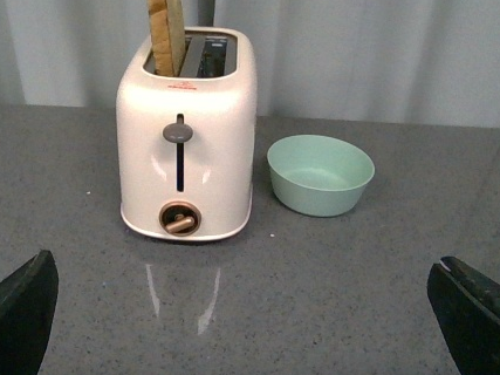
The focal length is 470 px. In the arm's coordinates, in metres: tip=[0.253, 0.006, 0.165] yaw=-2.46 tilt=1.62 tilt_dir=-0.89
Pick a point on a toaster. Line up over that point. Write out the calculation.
Toaster: pixel (186, 127)
Going straight down, the gripper lands: below the image
Error right in the image ≈ -0.014 m
Error up in the image ≈ 0.274 m
Image right, in the arm's axes = (cos(yaw), sin(yaw)) = (cos(-2.46), sin(-2.46)) = (-0.777, -0.630)
Image up, in the arm's axes = (-sin(yaw), cos(yaw)) = (0.630, -0.777)
Move = error right × image right + error up × image up = -0.014 × (-0.777, -0.630) + 0.274 × (0.630, -0.777) = (0.183, -0.204) m
Target = tip + move = (0.253, 0.006) + (0.183, -0.204) = (0.436, -0.198) m
Distance to move = √(0.183² + (-0.204)²) = 0.274 m
Lined up already (within 0.02 m)? 0.274 ≥ 0.02, so no
